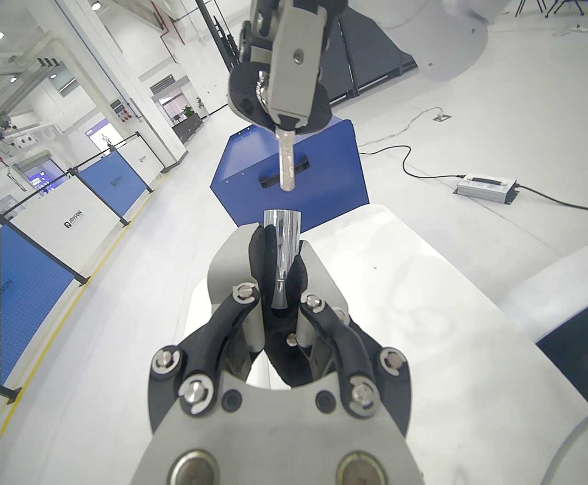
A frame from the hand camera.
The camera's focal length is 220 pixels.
The estimated depth of the surface at 127,197 from the camera is 4.21 metres.
The photo places the surface at 508,198 at a depth of 1.09 metres.
For the surface at 143,76 versus the surface at 80,247, the deeper object is the surface at 143,76.
The lock located at 280,250 appears at a camera distance of 0.11 metres.
